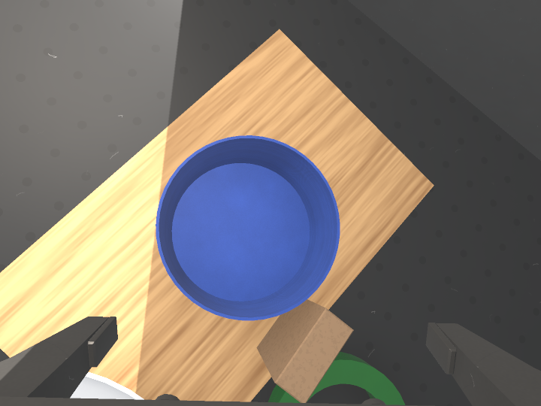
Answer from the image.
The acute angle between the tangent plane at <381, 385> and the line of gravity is 90 deg.
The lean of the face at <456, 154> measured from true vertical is 90 deg.
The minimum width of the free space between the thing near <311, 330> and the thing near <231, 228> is 7 mm.
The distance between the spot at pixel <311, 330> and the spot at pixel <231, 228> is 110 mm.
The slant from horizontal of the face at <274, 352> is 90 deg.
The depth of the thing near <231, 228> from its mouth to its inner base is 60 mm.
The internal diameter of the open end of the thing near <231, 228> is 118 mm.
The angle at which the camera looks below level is 77 deg.
